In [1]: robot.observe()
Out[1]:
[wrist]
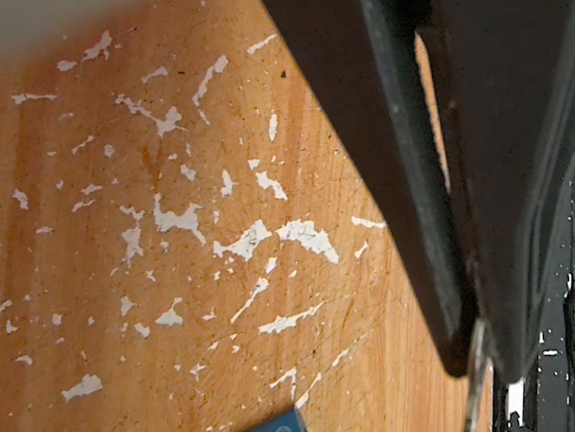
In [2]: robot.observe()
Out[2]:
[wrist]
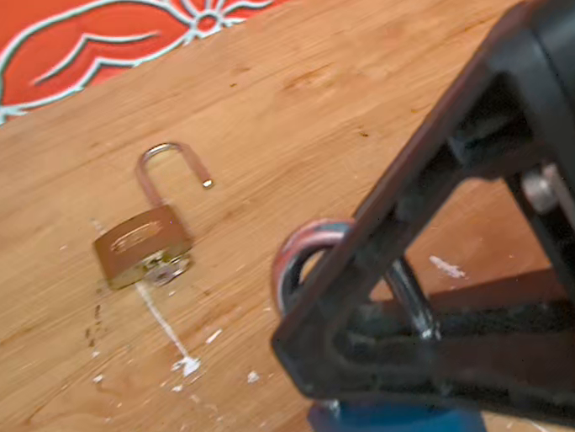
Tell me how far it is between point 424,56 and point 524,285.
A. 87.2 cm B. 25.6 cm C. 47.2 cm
C
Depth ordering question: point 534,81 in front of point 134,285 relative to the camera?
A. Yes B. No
A
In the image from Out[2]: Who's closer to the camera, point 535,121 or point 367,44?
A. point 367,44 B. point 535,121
B
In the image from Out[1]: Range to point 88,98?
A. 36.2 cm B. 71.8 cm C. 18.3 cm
A
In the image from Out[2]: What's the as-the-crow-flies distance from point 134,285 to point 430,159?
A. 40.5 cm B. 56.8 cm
A
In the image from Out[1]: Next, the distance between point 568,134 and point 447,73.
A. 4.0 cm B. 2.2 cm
B
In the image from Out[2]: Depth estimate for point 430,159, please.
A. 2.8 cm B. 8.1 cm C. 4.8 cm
B
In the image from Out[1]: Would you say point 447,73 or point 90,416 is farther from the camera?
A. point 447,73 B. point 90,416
B
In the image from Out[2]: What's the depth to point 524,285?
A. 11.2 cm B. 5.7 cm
A
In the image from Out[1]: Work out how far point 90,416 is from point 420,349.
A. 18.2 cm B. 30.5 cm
A
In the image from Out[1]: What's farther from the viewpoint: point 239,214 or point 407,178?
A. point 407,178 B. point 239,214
B
